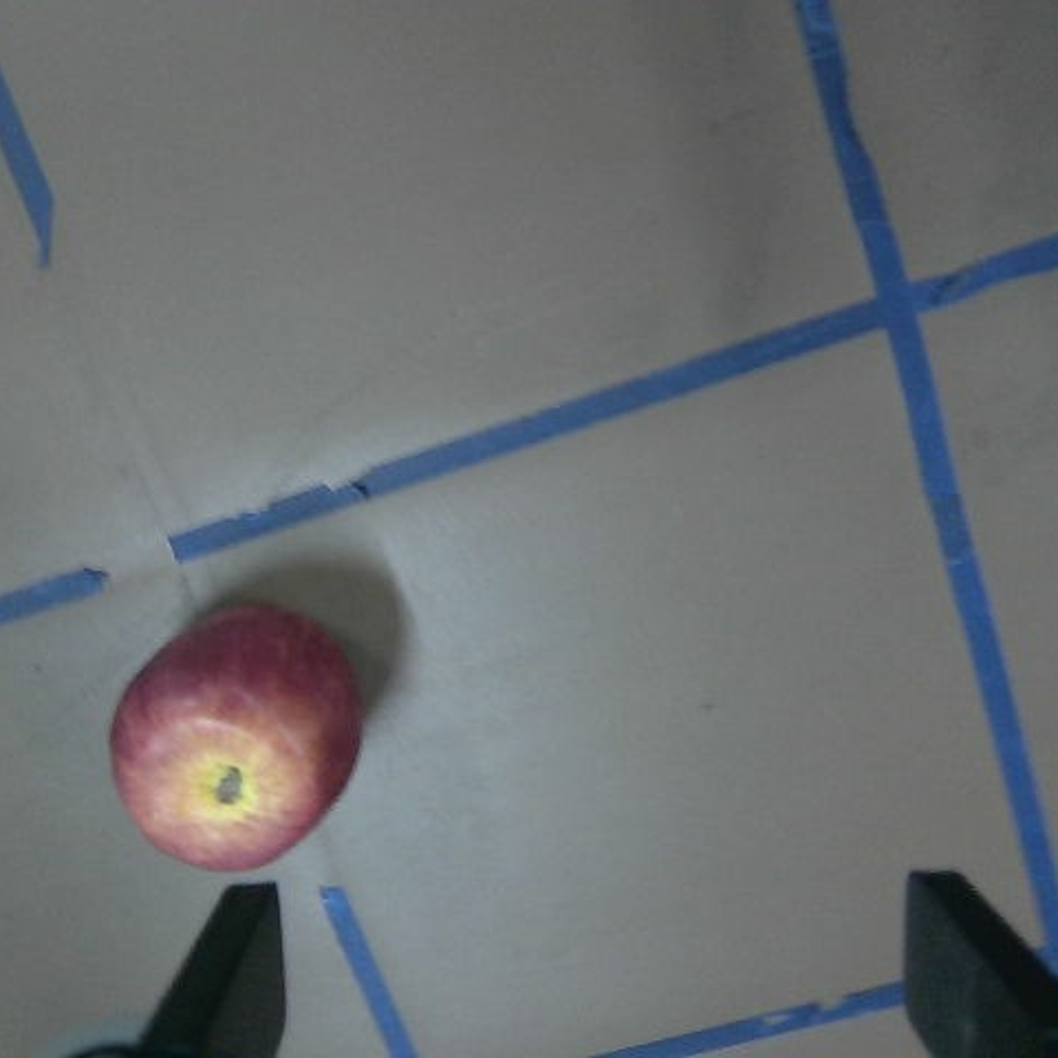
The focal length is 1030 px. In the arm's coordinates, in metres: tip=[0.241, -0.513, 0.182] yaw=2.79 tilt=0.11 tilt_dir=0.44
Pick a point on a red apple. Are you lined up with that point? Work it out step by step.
Red apple: at (234, 732)
Going straight down, the gripper lands at: (590, 596)
Error right in the image ≈ -0.102 m
Error up in the image ≈ -0.024 m
Image right, in the arm's axes = (cos(yaw), sin(yaw)) = (cos(2.79), sin(2.79)) = (-0.939, 0.344)
Image up, in the arm's axes = (-sin(yaw), cos(yaw)) = (-0.344, -0.939)
Move = error right × image right + error up × image up = -0.102 × (-0.939, 0.344) + (-0.024) × (-0.344, -0.939) = (0.104, -0.013) m
Target = tip + move = (0.241, -0.513) + (0.104, -0.013) = (0.345, -0.526) m
Distance to move = √(0.104² + (-0.013)²) = 0.105 m
Lined up (within 0.02 m)? 0.105 ≥ 0.02, so no
